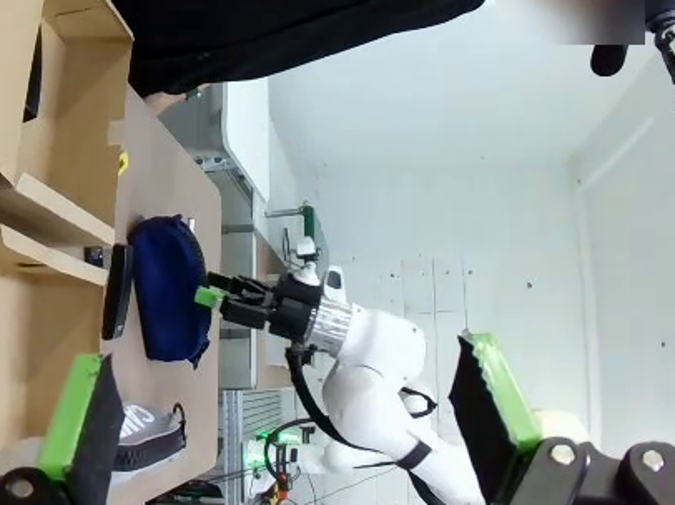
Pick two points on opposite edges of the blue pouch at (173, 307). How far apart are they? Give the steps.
Real size: about 21.7 cm
Edges: (162, 216), (180, 359)
Size in the image = sqrt((180 - 162)^2 + (359 - 216)^2) = 144 px
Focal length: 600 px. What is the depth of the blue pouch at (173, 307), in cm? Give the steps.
Depth = focal length * real size / size in the image = 600 * 21.7 / 144 = 90.4 cm
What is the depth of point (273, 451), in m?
2.052
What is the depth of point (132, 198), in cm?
84.0
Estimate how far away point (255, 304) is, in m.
0.839
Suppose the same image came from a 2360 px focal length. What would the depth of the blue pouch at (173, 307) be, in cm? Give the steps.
Depth = focal length * real size / size in the image = 2360 * 21.7 / 144 = 355.6 cm
